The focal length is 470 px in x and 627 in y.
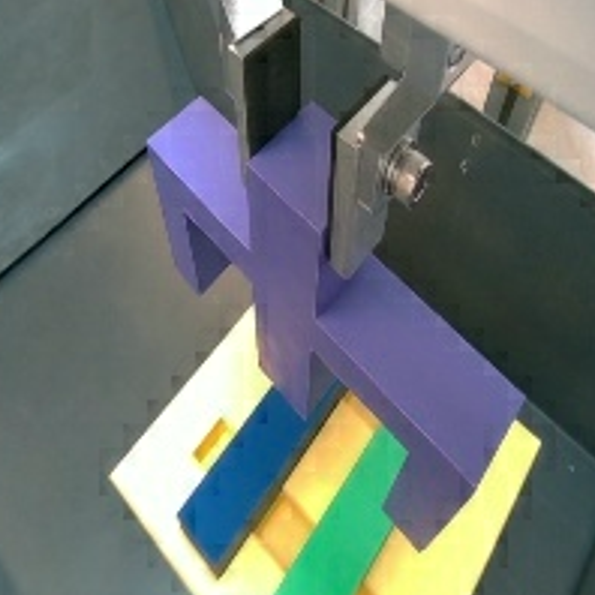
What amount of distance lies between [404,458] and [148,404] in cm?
23.0

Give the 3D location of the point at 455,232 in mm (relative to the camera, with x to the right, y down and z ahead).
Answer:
(140, -43, 420)

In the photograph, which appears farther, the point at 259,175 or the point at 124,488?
the point at 124,488

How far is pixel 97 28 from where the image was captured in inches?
20.50

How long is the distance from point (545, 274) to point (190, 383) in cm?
28.9

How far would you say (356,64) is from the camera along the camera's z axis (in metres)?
0.411

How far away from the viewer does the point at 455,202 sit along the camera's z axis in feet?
1.338

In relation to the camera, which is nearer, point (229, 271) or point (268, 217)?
point (268, 217)

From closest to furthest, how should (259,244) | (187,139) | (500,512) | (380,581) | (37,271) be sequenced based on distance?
(259,244), (187,139), (380,581), (500,512), (37,271)

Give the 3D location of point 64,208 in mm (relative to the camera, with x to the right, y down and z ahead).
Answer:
(-254, -73, 501)

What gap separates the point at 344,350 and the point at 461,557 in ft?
0.739

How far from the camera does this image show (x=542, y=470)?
408 millimetres

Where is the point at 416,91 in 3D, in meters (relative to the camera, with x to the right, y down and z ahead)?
(0.028, -0.037, 0.112)

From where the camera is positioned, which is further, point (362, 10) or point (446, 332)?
point (362, 10)

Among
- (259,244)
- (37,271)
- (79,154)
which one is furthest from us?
(79,154)

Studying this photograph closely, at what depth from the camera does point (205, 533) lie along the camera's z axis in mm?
299

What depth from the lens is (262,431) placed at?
0.329 metres

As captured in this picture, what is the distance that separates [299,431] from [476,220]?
0.204 m

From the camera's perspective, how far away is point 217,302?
0.469 metres

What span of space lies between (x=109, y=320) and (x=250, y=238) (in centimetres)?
33.4

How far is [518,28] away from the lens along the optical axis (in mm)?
65

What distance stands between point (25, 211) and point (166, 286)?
0.163 m

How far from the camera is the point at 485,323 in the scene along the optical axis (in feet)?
1.431
